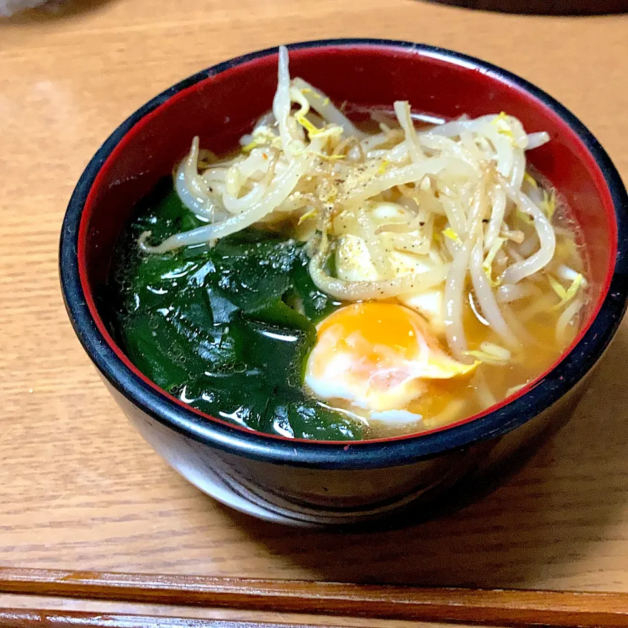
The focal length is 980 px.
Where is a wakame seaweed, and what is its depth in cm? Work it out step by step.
Position in the image: (221, 320)
Opposite edges: (127, 228), (358, 438)
Size in the image = sqrt((358 - 127)^2 + (438 - 228)^2) = 312 px
True size: about 7.0 cm
Depth = focal length * true size / size in the image = 980 * 7.0 / 312 = 22.0 cm
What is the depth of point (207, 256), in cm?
22.9
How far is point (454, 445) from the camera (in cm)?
16.7
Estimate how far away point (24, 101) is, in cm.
30.0
